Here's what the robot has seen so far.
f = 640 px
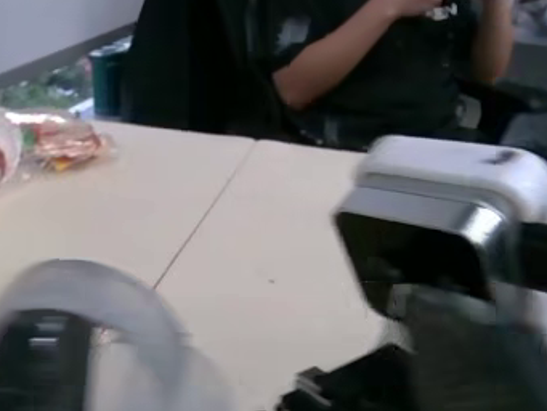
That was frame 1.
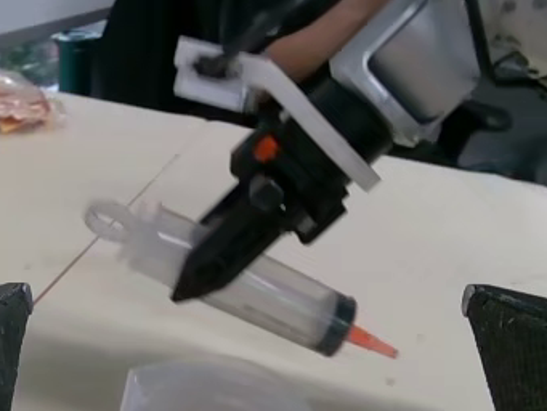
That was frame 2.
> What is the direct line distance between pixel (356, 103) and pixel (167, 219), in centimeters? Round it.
10 centimetres
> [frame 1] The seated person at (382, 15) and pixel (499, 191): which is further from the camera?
the seated person at (382, 15)
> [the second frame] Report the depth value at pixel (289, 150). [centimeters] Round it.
29 centimetres
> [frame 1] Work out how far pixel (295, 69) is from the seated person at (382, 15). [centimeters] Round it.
15 centimetres
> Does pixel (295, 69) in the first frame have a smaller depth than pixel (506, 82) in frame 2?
no
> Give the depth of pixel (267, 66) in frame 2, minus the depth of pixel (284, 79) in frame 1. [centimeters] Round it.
-80 centimetres
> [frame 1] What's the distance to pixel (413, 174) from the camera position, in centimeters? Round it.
16 centimetres
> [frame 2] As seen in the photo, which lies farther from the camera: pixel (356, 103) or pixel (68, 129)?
pixel (68, 129)
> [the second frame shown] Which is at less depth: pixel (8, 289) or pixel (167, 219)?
pixel (8, 289)
